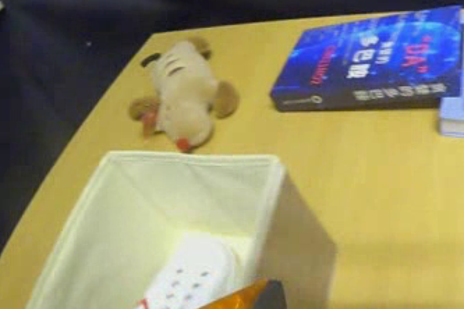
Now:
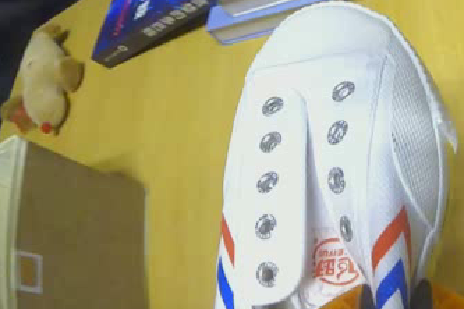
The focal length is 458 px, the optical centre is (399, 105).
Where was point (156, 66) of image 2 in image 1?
[351, 130]
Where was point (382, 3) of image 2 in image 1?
out of view
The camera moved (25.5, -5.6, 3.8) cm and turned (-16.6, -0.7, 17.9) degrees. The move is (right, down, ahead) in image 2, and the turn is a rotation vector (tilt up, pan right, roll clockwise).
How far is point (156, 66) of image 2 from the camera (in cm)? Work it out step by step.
In image 1: (351, 130)
Lens distortion: too large to triangulate
Depth ≈ 54.9 cm
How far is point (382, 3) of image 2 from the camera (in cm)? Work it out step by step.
In image 1: out of view, so can't triangulate
Depth ≈ 46.4 cm
